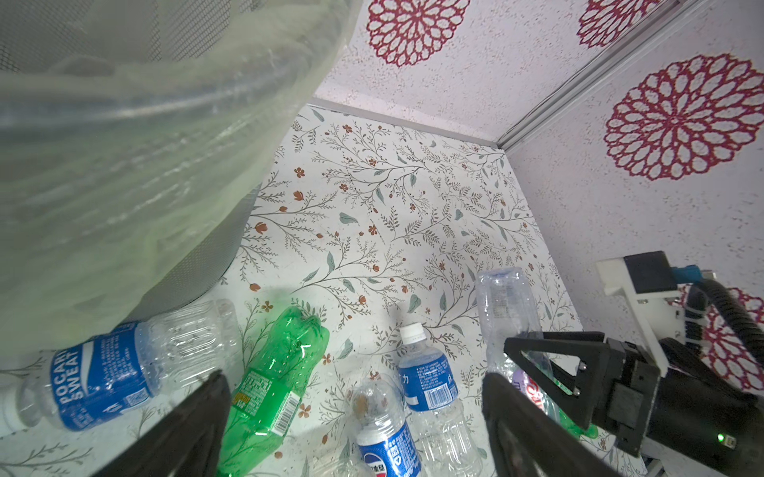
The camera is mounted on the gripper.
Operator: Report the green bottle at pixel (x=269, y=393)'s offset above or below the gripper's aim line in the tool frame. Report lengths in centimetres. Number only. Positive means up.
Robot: -13.1
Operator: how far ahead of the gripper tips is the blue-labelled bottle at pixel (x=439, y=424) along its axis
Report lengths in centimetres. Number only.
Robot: 11.0
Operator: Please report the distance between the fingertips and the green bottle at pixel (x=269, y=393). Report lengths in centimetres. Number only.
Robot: 17.8
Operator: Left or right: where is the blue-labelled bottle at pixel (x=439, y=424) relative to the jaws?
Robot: right
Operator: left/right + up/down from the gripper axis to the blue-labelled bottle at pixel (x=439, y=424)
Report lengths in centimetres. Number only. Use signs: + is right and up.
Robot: [8.2, -21.4]
